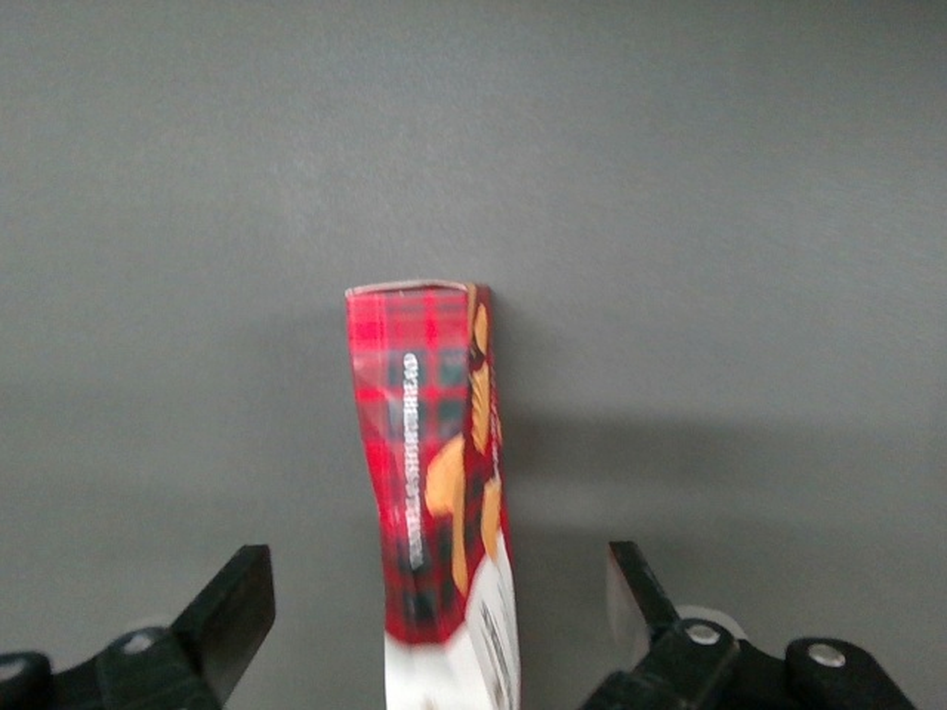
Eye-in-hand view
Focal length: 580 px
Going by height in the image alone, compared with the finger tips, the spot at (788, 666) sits lower.
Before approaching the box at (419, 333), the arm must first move 5 mm left and 59 mm up.
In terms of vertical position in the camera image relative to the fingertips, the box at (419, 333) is further up.
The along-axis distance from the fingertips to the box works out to 18 mm.
